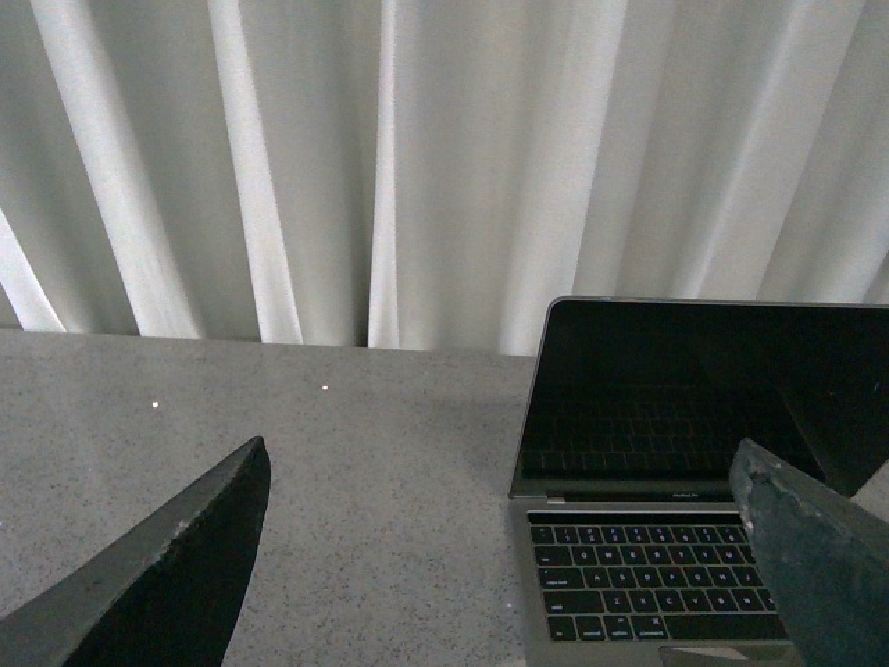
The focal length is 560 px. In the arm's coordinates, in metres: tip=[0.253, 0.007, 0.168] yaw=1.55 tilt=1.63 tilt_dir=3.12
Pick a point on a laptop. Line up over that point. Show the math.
Laptop: pixel (666, 473)
Spot straight below the gripper: below the picture
Gap right in the picture ≈ 0.172 m
Gap up in the picture ≈ 0.261 m
Picture right, in the arm's axes = (cos(yaw), sin(yaw)) = (cos(1.55), sin(1.55)) = (0.021, 1.000)
Picture up, in the arm's axes = (-sin(yaw), cos(yaw)) = (-1.000, 0.021)
Move = gap right × picture right + gap up × picture up = 0.172 × (0.021, 1.000) + 0.261 × (-1.000, 0.021) = (-0.257, 0.177) m
Goal = tip + move = (0.253, 0.007) + (-0.257, 0.177) = (-0.004, 0.184) m
Distance to move = √((-0.257)² + 0.177²) = 0.312 m
Lined up before the move (within 0.02 m)? 0.312 ≥ 0.02, so no
